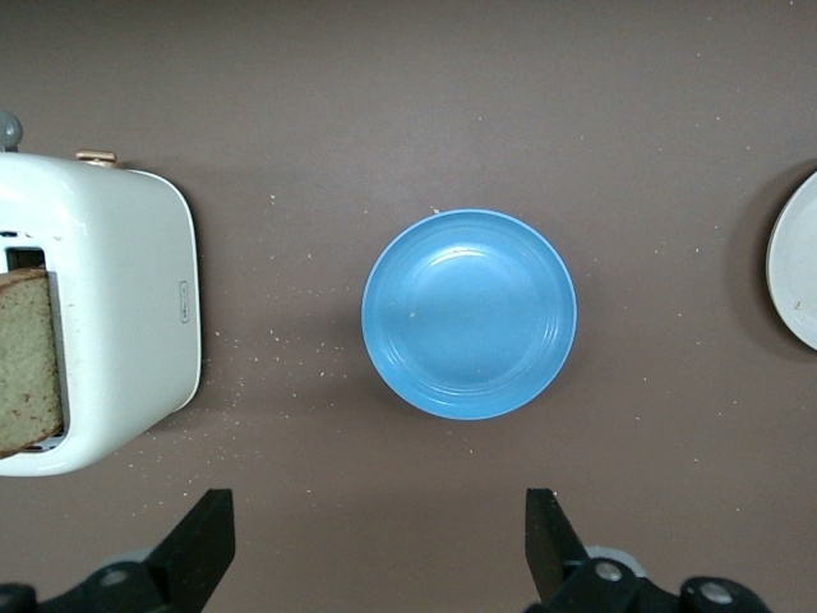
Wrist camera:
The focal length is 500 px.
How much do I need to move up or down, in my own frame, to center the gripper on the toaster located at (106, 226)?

10.5 cm up

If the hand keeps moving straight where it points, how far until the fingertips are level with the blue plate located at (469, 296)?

31.3 cm

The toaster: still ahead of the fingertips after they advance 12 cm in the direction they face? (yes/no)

Yes

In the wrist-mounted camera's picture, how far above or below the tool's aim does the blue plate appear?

5.0 cm up

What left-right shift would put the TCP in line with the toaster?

19.9 cm left

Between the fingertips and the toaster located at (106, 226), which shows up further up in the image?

The toaster located at (106, 226)

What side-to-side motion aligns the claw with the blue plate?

6.3 cm right

